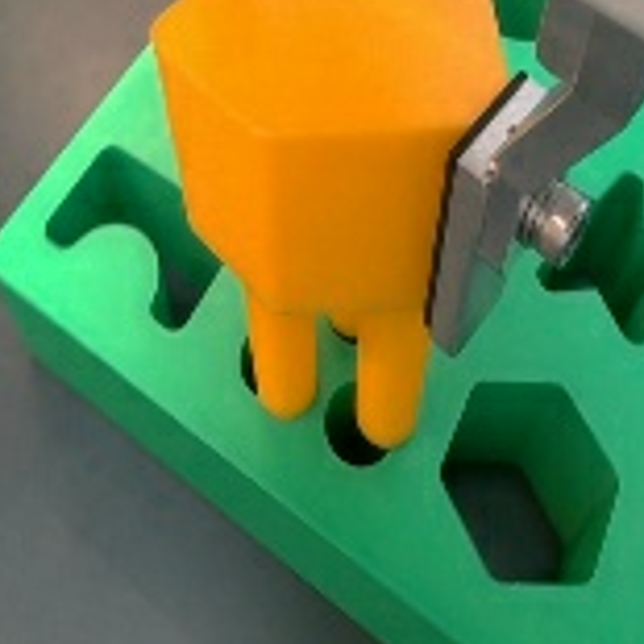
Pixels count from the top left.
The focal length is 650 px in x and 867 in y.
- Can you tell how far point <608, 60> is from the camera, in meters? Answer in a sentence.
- In this image, the depth of point <608, 60> is roughly 0.095 meters.
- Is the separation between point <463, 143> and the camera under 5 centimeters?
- No.
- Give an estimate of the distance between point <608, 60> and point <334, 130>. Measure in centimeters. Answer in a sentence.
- Measured point to point, point <608, 60> and point <334, 130> are 4.6 centimeters apart.
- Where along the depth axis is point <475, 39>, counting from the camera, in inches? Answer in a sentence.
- The camera is separated from point <475, 39> by 5.2 inches.
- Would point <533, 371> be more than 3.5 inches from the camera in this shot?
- Yes.
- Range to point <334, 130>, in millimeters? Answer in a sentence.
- The camera is separated from point <334, 130> by 118 millimeters.
